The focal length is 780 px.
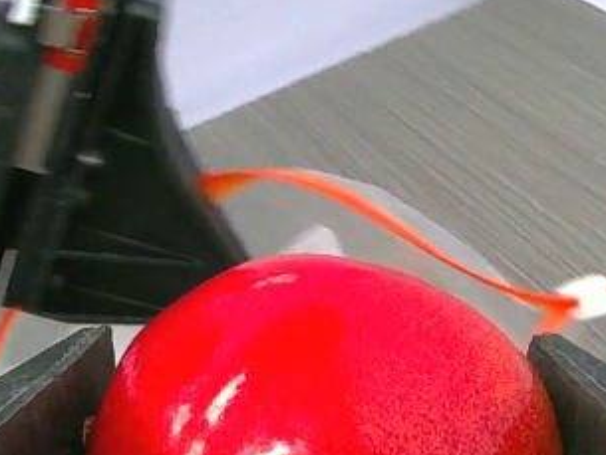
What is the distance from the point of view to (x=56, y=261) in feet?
0.750

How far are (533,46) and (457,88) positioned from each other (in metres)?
0.095

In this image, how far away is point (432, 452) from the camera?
3.93 inches

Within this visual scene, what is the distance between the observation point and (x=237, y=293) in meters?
0.116

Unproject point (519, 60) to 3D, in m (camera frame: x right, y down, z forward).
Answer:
(0.201, -0.154, 0.720)

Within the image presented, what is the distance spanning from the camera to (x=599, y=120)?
0.637 m

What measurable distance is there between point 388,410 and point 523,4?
2.514 feet

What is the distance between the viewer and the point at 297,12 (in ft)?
2.588

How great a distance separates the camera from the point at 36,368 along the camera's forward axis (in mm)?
123

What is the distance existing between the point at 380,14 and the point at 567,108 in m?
0.263

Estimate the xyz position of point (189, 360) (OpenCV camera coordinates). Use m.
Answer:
(-0.016, 0.018, 0.108)

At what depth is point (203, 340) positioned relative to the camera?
110 mm

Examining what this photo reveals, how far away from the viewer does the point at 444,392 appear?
105 millimetres

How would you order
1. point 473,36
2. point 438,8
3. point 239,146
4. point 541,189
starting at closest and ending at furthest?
point 541,189 → point 239,146 → point 473,36 → point 438,8

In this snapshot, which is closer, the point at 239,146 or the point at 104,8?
the point at 104,8

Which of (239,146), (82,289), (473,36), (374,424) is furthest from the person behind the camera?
(473,36)

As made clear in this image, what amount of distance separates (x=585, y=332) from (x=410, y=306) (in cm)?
40.7

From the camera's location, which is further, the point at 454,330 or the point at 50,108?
the point at 50,108

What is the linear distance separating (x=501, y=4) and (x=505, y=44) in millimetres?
78

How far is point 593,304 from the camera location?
1.627ft

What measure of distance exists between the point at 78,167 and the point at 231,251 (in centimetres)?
6.1

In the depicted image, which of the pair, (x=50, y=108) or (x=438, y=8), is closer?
(x=50, y=108)

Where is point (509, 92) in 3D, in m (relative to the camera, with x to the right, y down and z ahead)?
(0.182, -0.118, 0.684)
